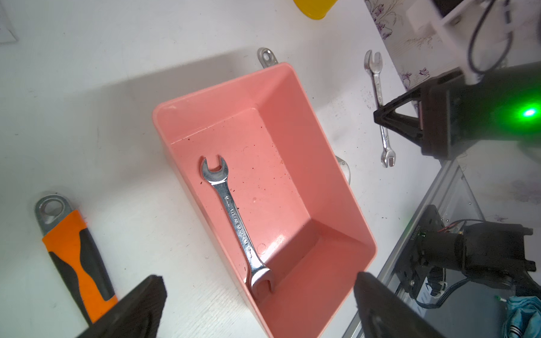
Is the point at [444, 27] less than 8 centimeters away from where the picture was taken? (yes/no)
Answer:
no
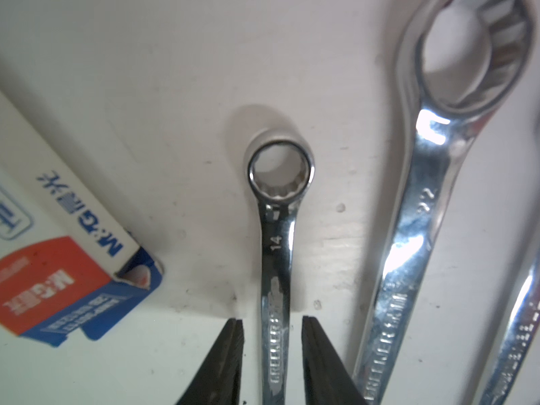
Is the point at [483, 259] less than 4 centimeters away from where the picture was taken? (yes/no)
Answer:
no
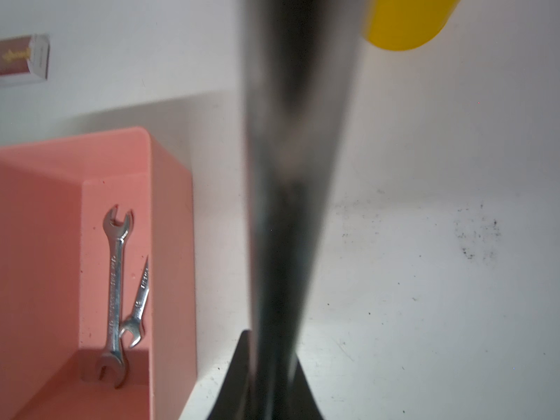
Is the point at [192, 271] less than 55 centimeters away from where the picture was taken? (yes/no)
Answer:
yes
